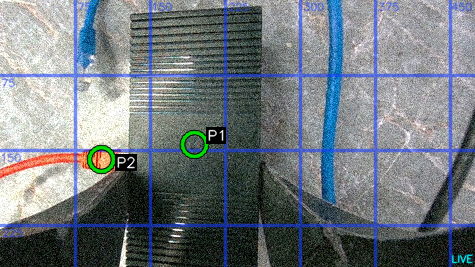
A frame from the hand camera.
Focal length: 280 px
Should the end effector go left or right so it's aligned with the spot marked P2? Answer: left
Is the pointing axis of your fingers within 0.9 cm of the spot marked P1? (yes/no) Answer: no
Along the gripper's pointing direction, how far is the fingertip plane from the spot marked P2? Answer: approx. 0.9 cm
